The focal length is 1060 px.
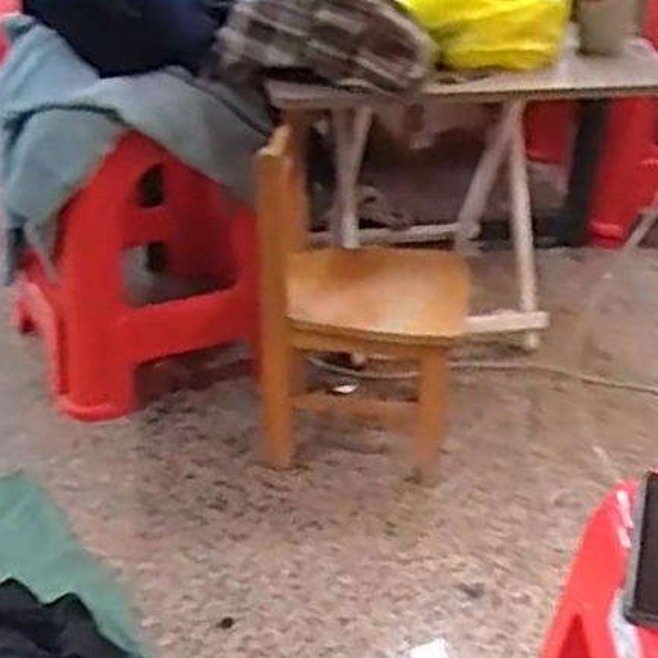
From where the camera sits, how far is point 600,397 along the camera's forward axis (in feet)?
5.737

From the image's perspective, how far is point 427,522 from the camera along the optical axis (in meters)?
1.504

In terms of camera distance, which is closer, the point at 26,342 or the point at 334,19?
the point at 334,19

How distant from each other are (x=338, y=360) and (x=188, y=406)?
0.876 ft

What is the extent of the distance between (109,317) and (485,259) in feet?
2.957

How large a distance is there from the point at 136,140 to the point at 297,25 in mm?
282

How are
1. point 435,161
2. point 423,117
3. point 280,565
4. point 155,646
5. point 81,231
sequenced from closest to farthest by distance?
1. point 155,646
2. point 280,565
3. point 81,231
4. point 435,161
5. point 423,117

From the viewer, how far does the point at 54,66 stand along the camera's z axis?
5.062 ft

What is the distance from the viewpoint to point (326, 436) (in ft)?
5.399

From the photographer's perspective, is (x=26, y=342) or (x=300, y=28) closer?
(x=300, y=28)

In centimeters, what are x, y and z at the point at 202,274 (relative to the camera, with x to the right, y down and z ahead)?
(-24.9, -10.7, 211.2)

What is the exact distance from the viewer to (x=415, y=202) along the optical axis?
2.190 m

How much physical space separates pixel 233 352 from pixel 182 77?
0.493m

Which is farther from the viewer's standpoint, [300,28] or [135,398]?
[135,398]

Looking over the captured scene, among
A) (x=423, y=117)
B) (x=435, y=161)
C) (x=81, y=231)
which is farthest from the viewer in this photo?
(x=423, y=117)

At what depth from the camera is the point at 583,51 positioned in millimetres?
1692

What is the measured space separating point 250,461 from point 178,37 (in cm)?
61.8

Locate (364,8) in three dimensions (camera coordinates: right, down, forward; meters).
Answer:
(0.048, -0.422, 1.417)

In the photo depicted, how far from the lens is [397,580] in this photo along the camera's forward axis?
139.2 centimetres

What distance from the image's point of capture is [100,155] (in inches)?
62.37

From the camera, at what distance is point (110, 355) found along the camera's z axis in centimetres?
167.3

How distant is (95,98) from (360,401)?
63.5cm

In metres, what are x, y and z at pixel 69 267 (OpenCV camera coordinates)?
(-0.393, -0.094, 1.625)
